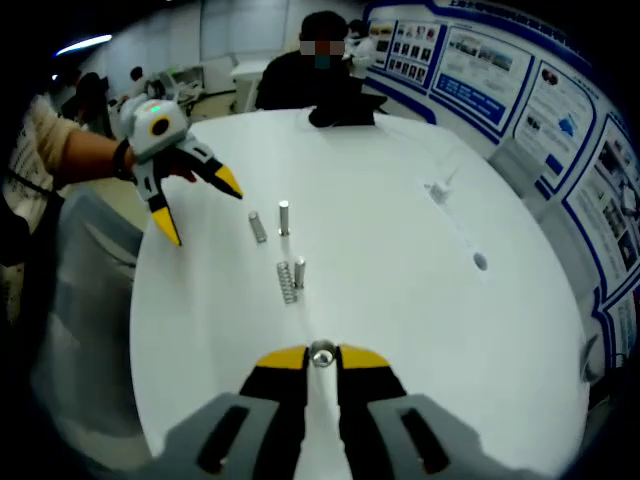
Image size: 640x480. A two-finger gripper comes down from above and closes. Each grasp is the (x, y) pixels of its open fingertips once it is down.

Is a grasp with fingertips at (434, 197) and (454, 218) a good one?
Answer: No

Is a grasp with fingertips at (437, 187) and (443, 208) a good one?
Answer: Yes

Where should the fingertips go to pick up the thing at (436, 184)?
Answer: [[426, 187], [449, 203]]

